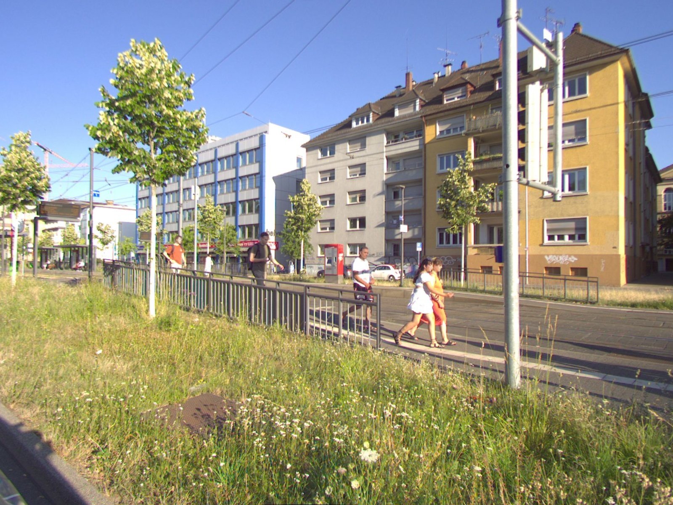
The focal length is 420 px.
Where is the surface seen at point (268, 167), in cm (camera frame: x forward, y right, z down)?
(5515, -901, -1097)

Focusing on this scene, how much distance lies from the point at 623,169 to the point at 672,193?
67677 mm

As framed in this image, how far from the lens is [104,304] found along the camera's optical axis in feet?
29.4

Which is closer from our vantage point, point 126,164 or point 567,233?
point 126,164

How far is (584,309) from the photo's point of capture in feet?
43.2

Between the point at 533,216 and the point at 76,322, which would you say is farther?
the point at 533,216

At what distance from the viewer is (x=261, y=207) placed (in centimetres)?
5410

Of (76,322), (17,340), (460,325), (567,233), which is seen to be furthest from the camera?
(567,233)

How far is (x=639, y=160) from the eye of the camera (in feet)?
118

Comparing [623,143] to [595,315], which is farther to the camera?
[623,143]

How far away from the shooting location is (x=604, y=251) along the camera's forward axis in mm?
29031

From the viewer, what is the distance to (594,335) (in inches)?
327

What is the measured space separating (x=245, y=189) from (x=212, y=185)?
8434 millimetres

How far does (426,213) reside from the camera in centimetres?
3985

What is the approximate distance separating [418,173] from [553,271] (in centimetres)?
1502

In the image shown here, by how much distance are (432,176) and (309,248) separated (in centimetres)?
1474

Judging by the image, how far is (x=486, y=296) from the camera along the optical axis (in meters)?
16.0

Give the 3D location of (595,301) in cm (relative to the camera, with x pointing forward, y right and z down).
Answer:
(1514, 894, 167)

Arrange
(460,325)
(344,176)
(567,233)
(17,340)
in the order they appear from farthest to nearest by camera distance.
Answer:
(344,176)
(567,233)
(460,325)
(17,340)

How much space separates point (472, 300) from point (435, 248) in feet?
81.9

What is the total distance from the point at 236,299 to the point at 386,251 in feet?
119

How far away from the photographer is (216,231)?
3248 cm

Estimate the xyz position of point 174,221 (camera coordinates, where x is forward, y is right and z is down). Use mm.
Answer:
(68555, -27140, -5001)
